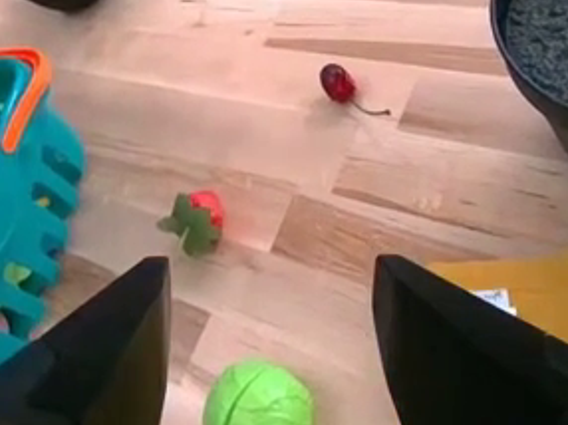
gripper opening for the toy strawberry at (195,221) (m) ... 0.035
closest between the toy strawberry at (195,221) and the green ball at (257,416) ... green ball
dist the toy strawberry at (195,221) to the green ball at (257,416) (m) ... 0.117
